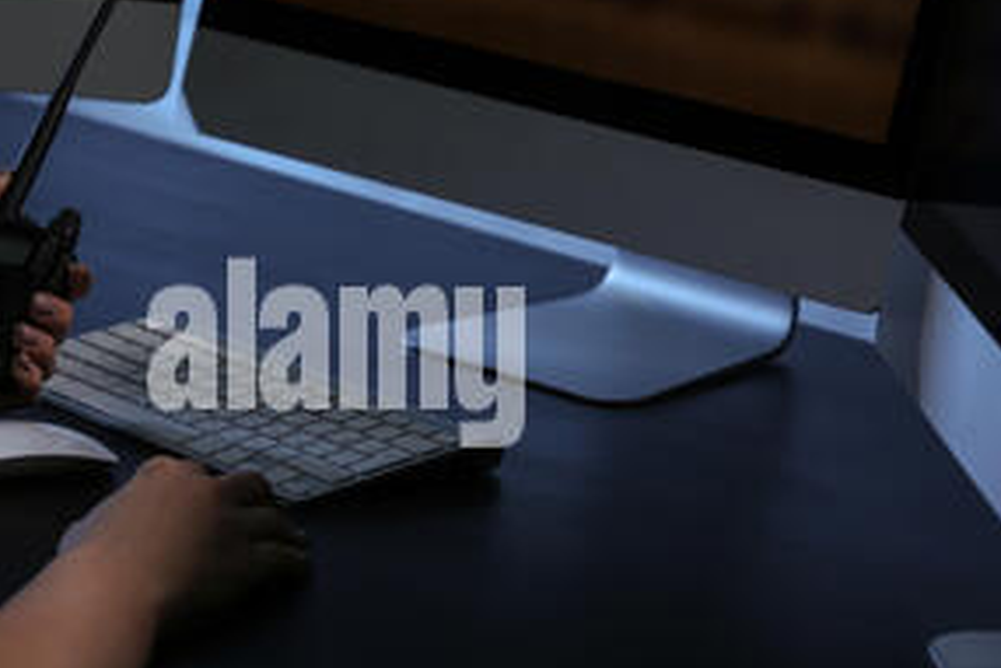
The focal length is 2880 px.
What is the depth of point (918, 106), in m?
1.420
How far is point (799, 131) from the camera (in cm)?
145.1
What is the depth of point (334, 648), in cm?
122.3
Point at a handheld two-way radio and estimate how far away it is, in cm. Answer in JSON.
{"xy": [12, 243], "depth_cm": 145.1}
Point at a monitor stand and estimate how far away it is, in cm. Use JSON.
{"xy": [635, 334], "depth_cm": 160.9}
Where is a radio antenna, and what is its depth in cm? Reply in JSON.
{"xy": [68, 89], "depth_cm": 152.8}
